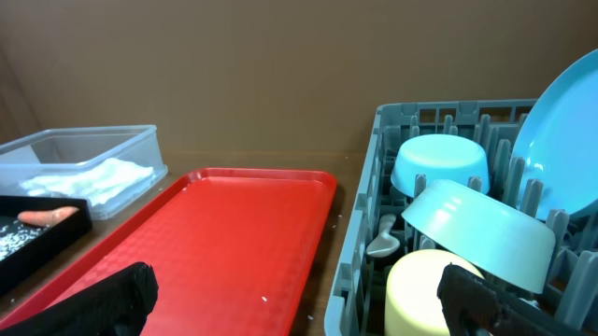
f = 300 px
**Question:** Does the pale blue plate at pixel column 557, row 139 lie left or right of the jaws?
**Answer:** Right

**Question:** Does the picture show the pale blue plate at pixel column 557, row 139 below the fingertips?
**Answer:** No

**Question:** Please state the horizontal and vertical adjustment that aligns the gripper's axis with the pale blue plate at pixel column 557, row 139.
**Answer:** 31.3 centimetres right; 4.8 centimetres down

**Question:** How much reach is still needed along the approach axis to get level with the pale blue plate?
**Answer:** 27.3 centimetres

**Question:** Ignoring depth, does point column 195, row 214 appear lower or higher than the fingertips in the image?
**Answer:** Higher

